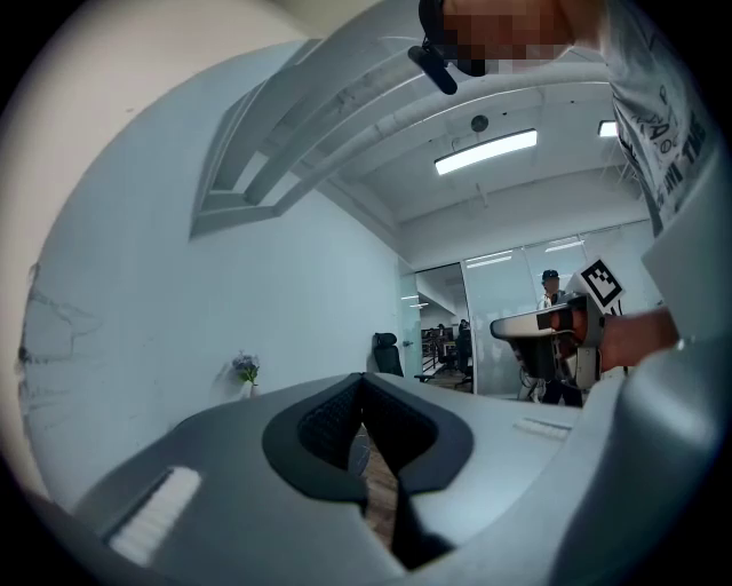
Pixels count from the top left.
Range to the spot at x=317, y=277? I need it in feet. ~4.6 ft
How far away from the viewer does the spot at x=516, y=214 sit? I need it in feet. ~7.4 ft
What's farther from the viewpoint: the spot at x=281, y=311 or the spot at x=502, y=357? the spot at x=502, y=357
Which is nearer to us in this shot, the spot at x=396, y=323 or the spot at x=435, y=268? the spot at x=396, y=323
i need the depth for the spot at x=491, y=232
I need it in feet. ~8.2 ft
